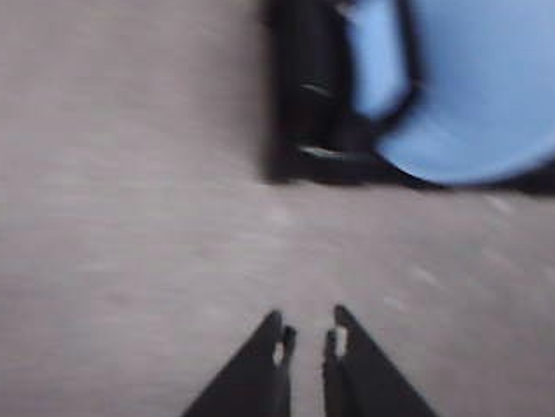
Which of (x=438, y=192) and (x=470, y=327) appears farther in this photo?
(x=438, y=192)

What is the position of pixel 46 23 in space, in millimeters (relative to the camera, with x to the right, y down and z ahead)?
(-121, -97, 415)

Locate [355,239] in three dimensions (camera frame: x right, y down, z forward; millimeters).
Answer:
(39, 16, 395)

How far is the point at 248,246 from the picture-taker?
14.96 inches

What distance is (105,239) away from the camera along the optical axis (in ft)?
1.199

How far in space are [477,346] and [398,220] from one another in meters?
0.072

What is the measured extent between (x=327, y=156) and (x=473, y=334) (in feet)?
0.362

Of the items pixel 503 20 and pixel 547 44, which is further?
pixel 503 20

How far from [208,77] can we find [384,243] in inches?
5.07

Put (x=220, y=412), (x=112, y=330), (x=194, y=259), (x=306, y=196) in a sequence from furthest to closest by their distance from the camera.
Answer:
(x=306, y=196) → (x=194, y=259) → (x=112, y=330) → (x=220, y=412)

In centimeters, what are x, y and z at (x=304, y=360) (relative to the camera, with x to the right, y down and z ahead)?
(1.2, 6.7, 35.8)

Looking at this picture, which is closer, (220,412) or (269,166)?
(220,412)

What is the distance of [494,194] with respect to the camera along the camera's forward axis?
428 millimetres

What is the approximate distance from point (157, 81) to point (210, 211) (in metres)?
0.081

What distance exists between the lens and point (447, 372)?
0.369 meters

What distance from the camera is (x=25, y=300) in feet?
1.128

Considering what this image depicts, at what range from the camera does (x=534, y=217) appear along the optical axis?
16.77 inches

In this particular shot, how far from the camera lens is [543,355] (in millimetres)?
384

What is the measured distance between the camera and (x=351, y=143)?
0.388 meters

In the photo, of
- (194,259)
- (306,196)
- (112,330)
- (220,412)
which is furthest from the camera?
(306,196)

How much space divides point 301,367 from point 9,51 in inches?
8.40

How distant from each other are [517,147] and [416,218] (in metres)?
0.091

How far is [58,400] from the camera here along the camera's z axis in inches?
12.93
